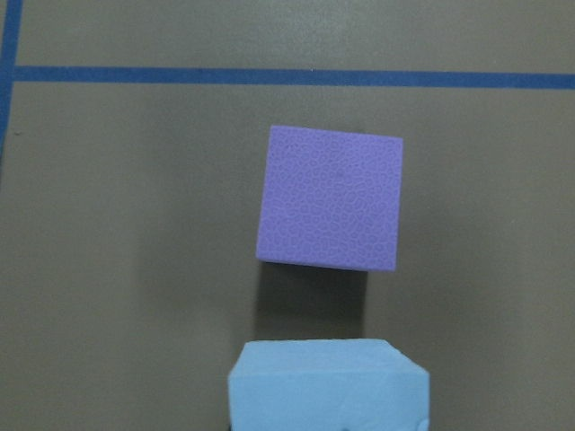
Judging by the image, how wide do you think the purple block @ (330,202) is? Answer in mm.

The purple block @ (330,202): about 60 mm.

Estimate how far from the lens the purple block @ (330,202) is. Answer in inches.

Somewhere near 7.2 in.

